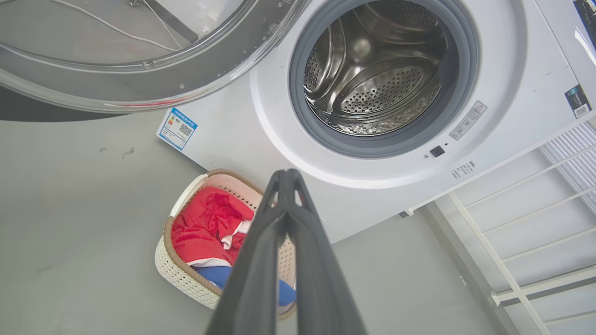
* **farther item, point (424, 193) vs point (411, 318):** point (411, 318)
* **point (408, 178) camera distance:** 54.3 cm
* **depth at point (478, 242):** 160.5 cm
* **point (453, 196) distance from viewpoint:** 169.1 cm
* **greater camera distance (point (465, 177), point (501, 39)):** point (465, 177)
